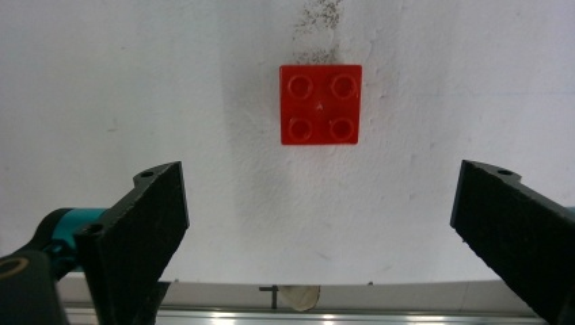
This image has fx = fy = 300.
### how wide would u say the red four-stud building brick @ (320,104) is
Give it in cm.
That'd be about 3.1 centimetres.

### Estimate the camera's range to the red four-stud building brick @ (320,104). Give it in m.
The depth is 0.116 metres.

